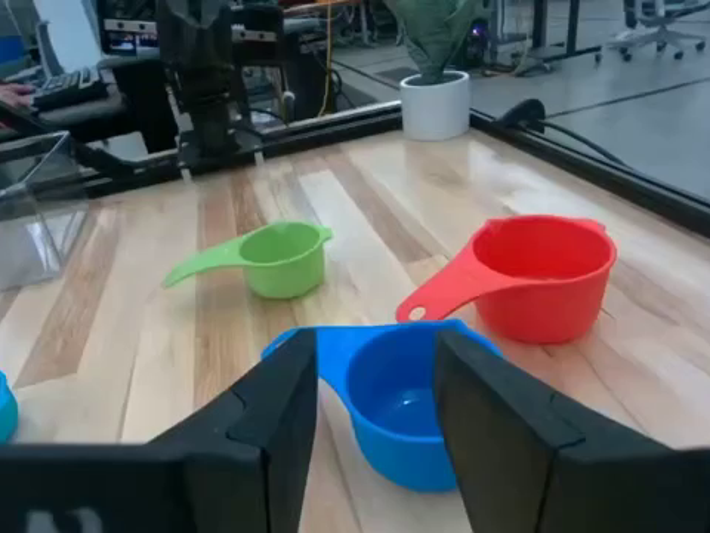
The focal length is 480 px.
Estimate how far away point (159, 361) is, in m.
0.334
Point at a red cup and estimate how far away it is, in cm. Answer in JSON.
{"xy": [530, 267], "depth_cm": 32.1}
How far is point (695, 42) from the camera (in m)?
3.860
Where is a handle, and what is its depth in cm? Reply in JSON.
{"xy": [222, 256], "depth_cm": 37.0}
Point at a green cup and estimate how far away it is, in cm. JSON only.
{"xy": [277, 280], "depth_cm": 35.9}
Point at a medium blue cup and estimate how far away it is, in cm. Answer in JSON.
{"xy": [376, 357], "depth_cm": 25.1}
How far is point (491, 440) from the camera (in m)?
0.073
